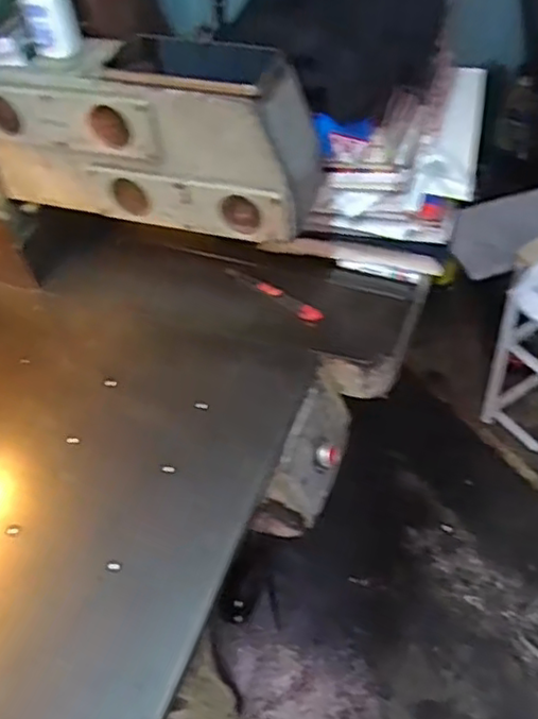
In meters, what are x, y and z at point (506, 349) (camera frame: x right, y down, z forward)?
(0.550, -0.022, 1.621)

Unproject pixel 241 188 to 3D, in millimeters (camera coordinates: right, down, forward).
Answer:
(-29, -179, 742)

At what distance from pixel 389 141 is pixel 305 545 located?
100.0 cm

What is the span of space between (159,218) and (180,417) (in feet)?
0.767

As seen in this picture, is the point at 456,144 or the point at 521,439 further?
the point at 521,439

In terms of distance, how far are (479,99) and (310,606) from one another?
1.097 metres

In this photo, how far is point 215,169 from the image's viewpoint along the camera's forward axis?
2.404 ft

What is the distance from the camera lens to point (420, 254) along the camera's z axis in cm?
87.0

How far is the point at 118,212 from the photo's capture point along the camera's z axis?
836 millimetres

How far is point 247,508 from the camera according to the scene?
68.8cm

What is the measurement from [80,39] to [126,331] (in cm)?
35.7

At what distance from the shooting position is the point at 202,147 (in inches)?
28.34

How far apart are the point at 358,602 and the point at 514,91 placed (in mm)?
1675

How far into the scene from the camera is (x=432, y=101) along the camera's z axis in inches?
37.77

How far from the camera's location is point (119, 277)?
95.6 cm

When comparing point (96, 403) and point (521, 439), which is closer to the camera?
point (96, 403)

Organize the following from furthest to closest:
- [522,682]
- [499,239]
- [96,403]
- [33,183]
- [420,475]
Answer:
[499,239]
[420,475]
[522,682]
[33,183]
[96,403]

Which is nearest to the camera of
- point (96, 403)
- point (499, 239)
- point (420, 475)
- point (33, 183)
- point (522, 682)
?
point (96, 403)

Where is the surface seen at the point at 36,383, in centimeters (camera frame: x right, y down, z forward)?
(-29.2, 3.1, 88.2)

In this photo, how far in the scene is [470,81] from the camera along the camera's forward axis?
0.976 metres

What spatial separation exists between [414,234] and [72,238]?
443 millimetres

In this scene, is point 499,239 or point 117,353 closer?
point 117,353

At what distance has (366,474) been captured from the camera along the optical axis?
5.386 feet
